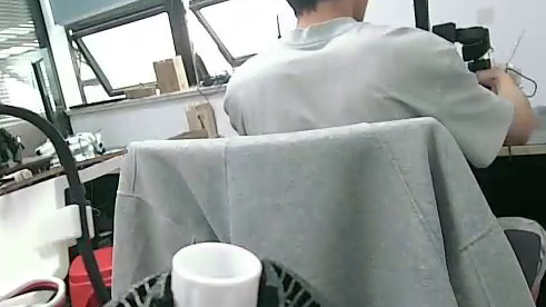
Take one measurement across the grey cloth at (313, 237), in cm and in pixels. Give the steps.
Physical size ≈ 51.7 cm
Opposite edges: (118, 199), (524, 278)
Size in pixels = √((524 - 118)² + (278 - 199)²) = 414 px
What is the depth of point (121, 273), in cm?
74.9
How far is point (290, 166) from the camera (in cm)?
58.0
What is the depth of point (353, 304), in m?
0.585
